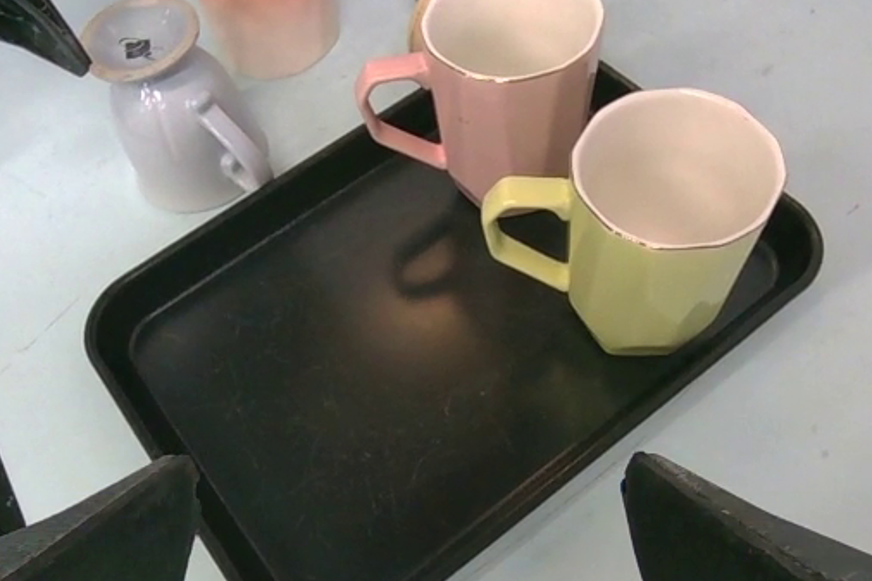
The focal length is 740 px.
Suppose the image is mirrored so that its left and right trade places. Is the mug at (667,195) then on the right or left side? left
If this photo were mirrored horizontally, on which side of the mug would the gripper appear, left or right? right
